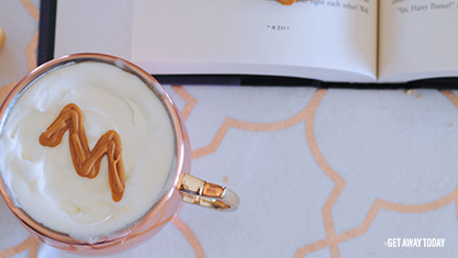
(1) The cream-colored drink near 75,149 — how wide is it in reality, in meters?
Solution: 0.079
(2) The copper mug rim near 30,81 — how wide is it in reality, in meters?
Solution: 0.087
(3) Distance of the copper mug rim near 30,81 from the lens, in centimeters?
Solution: 41.4
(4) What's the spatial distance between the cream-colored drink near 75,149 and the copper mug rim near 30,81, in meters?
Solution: 0.039
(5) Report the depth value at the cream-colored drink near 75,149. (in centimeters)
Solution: 40.3
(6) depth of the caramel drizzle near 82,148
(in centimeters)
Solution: 40.3
